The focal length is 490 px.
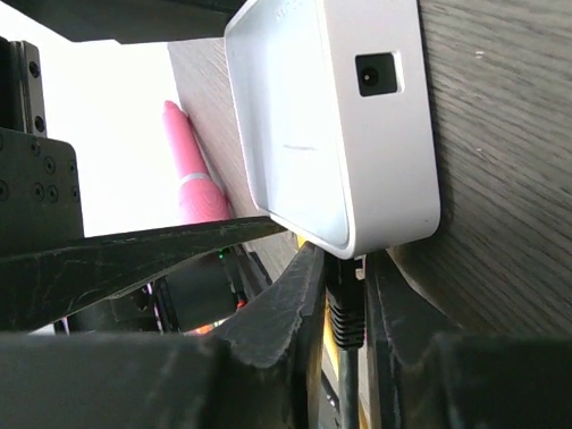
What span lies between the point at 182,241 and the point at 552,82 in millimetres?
116

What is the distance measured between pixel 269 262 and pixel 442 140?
9.93 inches

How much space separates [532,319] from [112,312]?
0.351m

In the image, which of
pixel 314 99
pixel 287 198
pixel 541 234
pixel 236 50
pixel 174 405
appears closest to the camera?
pixel 174 405

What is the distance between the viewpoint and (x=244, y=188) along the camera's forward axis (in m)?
0.359

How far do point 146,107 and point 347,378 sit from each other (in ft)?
1.918

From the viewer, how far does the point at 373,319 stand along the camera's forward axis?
0.090m

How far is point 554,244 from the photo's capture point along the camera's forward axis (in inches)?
3.23

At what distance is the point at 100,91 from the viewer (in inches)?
24.94

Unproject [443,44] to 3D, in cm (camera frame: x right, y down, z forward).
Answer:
(3.3, -3.5, 9.7)

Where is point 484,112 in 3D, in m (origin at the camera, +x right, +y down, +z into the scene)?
(0.039, -0.020, 0.091)

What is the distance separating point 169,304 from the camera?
1.377 feet

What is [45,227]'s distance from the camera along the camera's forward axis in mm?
175

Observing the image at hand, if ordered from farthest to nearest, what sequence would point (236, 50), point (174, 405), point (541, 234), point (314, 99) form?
point (236, 50)
point (314, 99)
point (541, 234)
point (174, 405)

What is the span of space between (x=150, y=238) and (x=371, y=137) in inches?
3.15

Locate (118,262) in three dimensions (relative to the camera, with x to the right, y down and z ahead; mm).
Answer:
(-46, 13, 146)

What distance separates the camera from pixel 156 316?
0.420 m

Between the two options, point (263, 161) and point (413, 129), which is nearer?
point (413, 129)

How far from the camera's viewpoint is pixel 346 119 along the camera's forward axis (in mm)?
100

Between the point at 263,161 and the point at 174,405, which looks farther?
the point at 263,161

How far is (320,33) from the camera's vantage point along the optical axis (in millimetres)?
98

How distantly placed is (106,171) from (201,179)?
286 mm

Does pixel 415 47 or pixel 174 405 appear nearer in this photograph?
pixel 174 405
